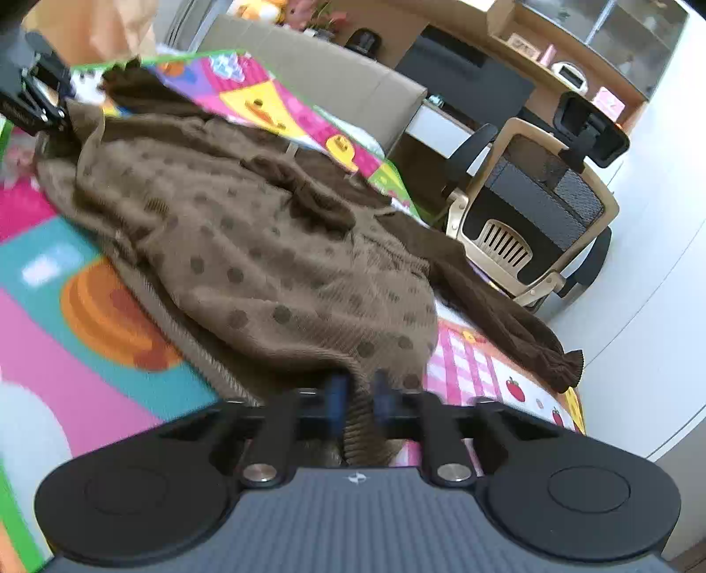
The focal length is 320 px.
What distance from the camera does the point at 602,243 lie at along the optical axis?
0.89 metres

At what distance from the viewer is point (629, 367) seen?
1.713 feet

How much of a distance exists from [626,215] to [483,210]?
1.898 feet

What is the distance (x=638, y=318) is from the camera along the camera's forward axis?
575mm

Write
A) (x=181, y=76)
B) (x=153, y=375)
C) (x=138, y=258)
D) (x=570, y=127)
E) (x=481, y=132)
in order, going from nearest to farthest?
(x=153, y=375)
(x=138, y=258)
(x=181, y=76)
(x=570, y=127)
(x=481, y=132)

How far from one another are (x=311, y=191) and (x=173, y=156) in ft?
0.49

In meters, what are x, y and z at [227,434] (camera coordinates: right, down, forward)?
(-0.030, 0.032, 0.068)

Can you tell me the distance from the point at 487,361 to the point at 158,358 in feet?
0.97

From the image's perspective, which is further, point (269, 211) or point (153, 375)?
point (269, 211)

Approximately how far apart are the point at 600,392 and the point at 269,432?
30.76 inches

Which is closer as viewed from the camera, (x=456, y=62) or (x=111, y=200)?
(x=111, y=200)

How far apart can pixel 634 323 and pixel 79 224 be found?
97.2 cm

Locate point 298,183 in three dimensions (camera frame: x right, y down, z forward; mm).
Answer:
(-61, -123, 327)

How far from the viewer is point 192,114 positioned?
362 millimetres

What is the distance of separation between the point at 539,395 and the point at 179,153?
18.58 inches

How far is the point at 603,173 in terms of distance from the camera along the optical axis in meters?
1.19

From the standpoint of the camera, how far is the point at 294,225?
0.29 m

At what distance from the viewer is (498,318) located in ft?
1.16

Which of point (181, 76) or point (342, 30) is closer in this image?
point (181, 76)

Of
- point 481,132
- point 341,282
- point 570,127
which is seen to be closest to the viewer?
point 341,282

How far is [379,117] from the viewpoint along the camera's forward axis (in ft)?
4.30

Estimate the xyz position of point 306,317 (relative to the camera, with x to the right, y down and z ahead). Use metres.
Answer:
(-0.026, 0.009, 0.170)

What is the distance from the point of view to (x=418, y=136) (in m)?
1.35
